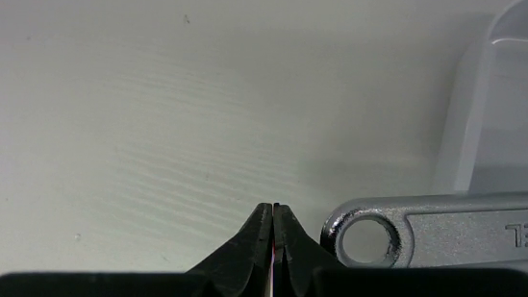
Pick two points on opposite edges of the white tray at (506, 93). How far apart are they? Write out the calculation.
Real size ≈ 7.5 cm
Opposite edges: (508, 6), (508, 190)
Size in pixels = 190 − 6 = 184 px
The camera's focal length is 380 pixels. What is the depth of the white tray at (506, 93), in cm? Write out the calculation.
Distance = focal length × real size ÷ size in pixels = 380 × 7.5 ÷ 184 = 15.5 cm
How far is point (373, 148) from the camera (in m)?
0.17
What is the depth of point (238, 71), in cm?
18.3
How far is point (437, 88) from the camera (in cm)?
16.1
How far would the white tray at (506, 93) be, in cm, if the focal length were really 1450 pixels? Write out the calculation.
Distance = focal length × real size ÷ size in pixels = 1450 × 7.5 ÷ 184 = 59.1 cm
